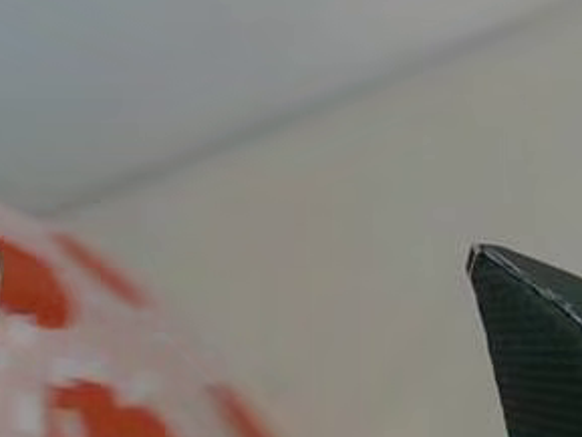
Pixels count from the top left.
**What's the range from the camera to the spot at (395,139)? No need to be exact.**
Close to 34in.

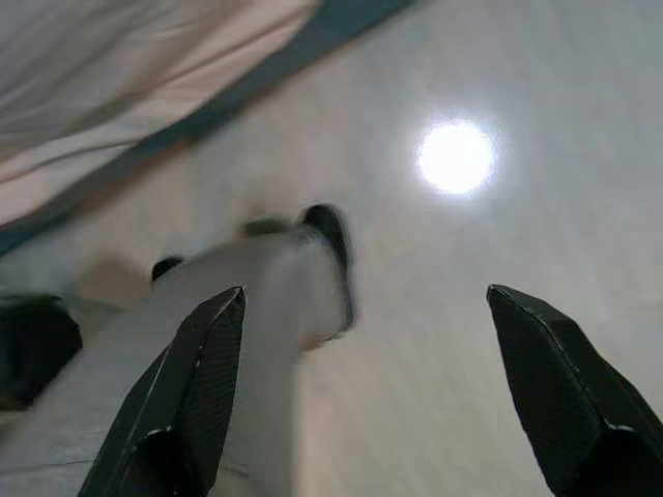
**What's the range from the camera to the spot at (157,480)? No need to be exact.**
Close to 3in.

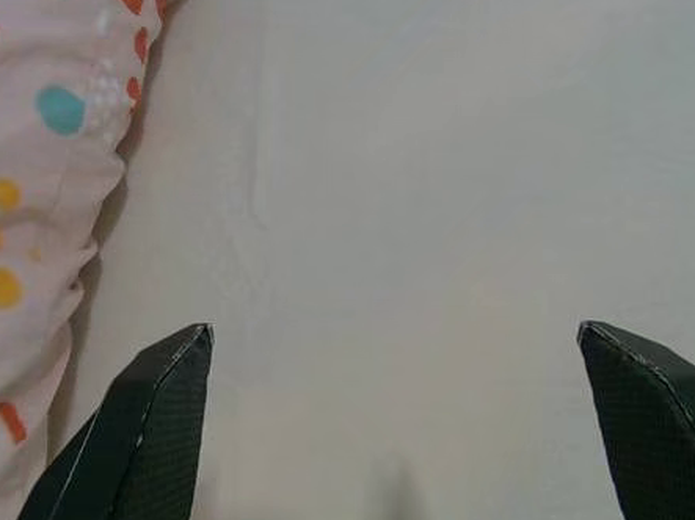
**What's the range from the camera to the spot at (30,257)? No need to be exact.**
Close to 10in.

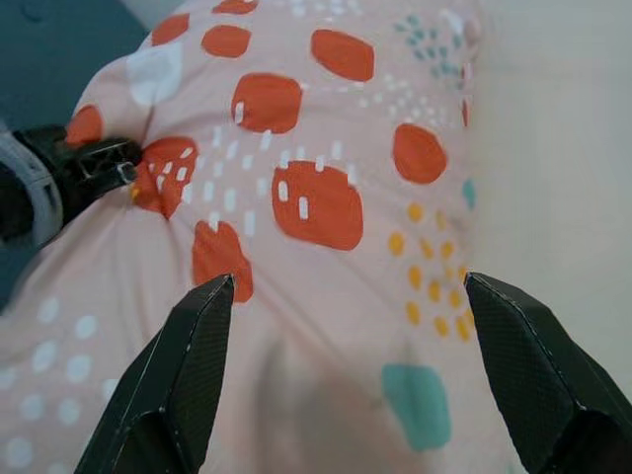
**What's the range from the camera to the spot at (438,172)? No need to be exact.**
Close to 12in.

